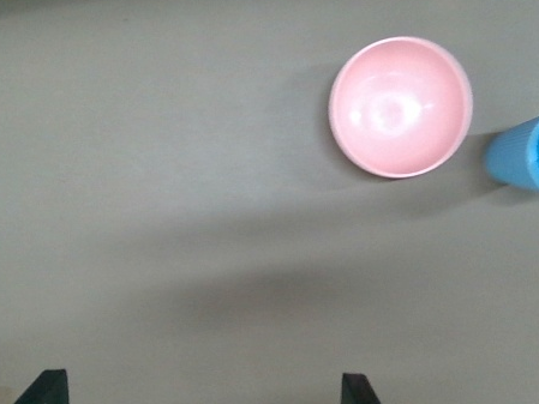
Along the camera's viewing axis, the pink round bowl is 19.1 inches out.
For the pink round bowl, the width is 5.4 inches.
